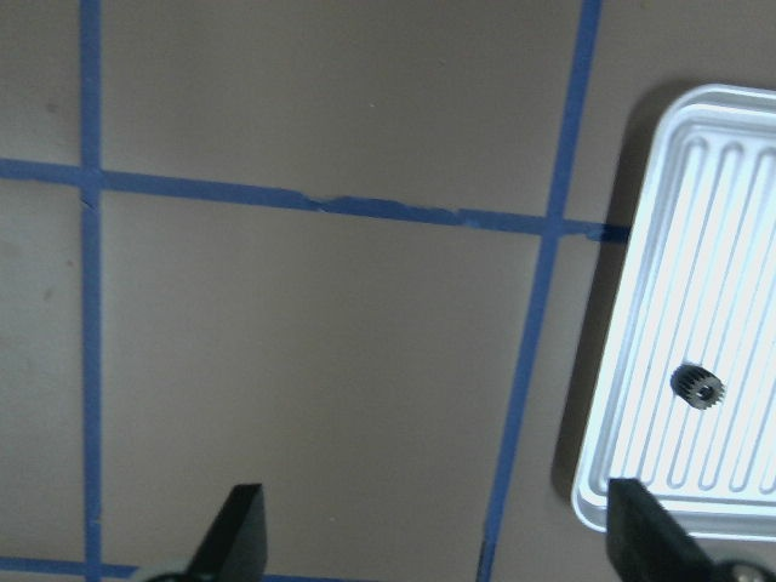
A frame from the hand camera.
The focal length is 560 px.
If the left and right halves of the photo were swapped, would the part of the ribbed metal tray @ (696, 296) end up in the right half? no
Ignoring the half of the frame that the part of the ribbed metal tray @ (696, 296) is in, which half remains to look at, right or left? left
